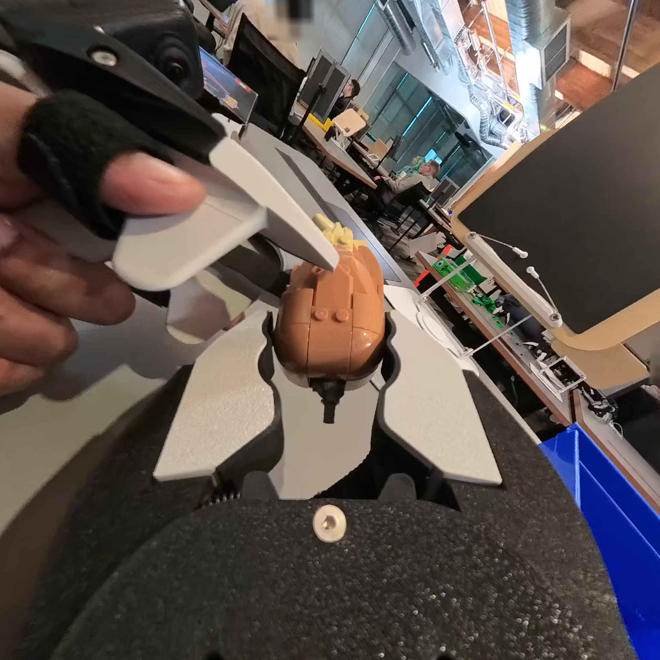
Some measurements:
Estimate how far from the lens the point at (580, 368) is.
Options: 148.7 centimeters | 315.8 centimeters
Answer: 148.7 centimeters
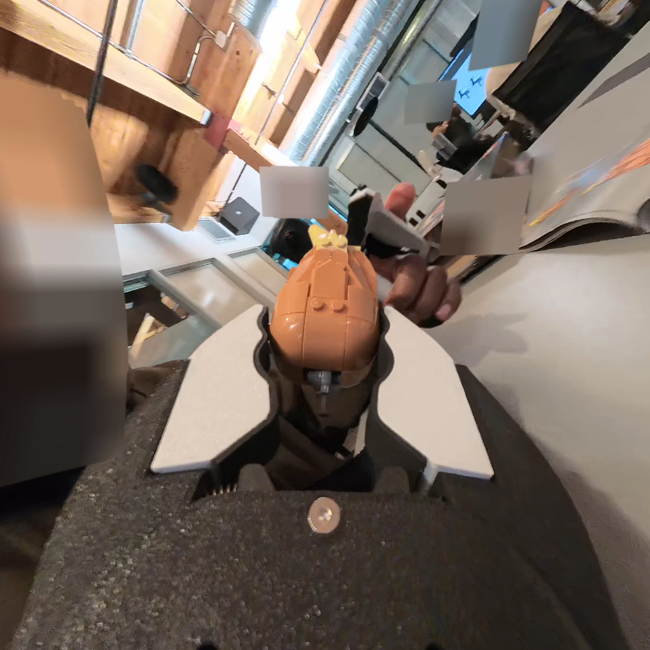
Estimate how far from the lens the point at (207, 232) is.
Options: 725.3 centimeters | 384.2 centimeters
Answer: 384.2 centimeters
